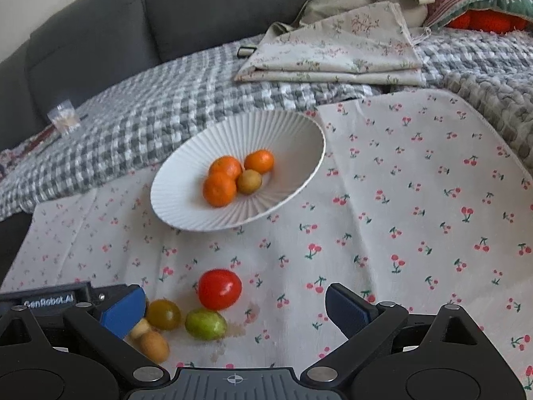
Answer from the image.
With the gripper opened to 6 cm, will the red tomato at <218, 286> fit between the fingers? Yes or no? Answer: yes
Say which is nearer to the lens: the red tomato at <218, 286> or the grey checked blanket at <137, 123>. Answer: That would be the red tomato.
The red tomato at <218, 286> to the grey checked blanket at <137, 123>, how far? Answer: It's about 37.0 cm.
